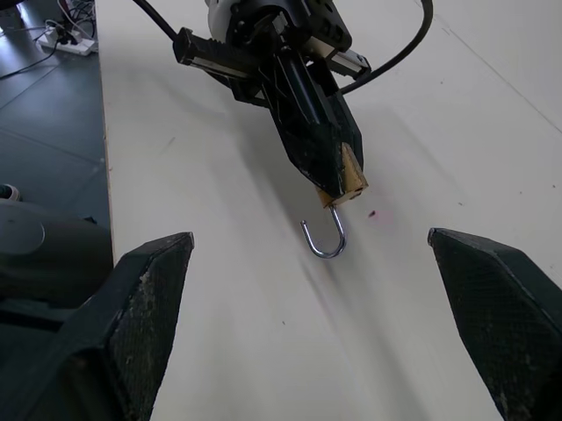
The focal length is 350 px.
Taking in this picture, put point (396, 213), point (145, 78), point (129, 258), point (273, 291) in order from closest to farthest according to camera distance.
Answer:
1. point (129, 258)
2. point (273, 291)
3. point (396, 213)
4. point (145, 78)

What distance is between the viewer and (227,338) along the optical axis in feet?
0.58

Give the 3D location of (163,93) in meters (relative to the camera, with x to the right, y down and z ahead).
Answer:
(-0.092, -0.095, 0.281)

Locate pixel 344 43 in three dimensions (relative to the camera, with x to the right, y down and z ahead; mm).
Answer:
(35, -87, 179)

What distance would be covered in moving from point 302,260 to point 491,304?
0.14 metres

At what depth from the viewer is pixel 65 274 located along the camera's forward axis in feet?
1.14

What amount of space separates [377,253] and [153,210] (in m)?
0.14

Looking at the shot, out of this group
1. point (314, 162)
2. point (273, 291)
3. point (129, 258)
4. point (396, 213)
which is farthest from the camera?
point (396, 213)

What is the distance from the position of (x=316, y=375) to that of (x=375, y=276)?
2.70 inches

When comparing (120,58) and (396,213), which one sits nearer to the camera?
(396,213)

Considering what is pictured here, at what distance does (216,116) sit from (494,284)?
0.24 metres

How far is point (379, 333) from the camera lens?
190mm

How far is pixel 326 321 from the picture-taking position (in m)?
0.19

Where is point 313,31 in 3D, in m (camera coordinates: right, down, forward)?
(0.017, -0.084, 0.160)

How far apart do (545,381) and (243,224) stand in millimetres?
174

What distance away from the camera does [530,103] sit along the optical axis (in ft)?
1.09

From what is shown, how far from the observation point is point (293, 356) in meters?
0.18

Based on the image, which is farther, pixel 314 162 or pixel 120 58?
pixel 120 58

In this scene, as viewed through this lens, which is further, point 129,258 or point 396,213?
point 396,213

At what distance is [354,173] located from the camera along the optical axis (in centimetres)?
15.4

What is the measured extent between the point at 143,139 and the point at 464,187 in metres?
0.24

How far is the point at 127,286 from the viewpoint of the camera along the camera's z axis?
0.221 feet

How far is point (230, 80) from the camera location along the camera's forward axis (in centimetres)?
18.9
